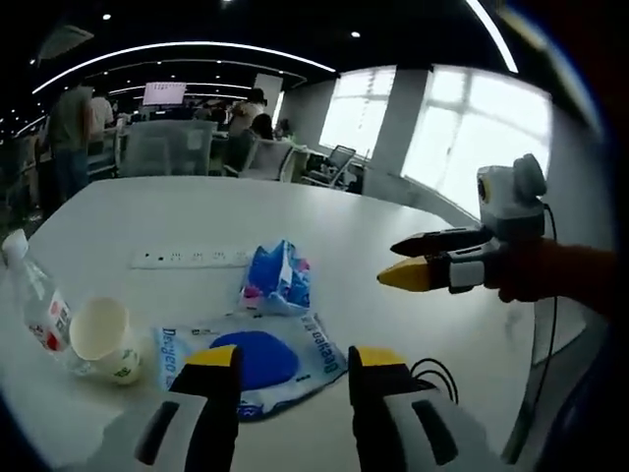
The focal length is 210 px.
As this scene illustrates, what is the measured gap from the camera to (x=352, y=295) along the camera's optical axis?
37.2cm

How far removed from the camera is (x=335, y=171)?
2765 millimetres

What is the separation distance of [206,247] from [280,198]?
0.401 metres

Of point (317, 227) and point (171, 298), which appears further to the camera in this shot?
point (317, 227)

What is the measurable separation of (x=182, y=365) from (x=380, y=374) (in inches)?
8.20

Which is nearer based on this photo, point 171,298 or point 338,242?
point 171,298

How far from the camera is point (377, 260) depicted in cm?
50.6

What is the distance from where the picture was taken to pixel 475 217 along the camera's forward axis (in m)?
1.647

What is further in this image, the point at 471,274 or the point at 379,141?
the point at 379,141

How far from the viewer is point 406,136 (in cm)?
241.2

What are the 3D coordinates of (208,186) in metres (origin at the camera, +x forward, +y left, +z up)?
(0.701, 0.356, 0.241)

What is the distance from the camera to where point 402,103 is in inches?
91.78

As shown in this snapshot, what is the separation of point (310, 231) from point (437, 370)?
1.454 ft

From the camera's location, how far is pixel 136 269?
0.939 ft

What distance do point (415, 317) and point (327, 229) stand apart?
339 mm

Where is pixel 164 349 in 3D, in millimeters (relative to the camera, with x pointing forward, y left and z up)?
(175, 155, -110)

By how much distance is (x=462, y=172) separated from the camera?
5.770ft
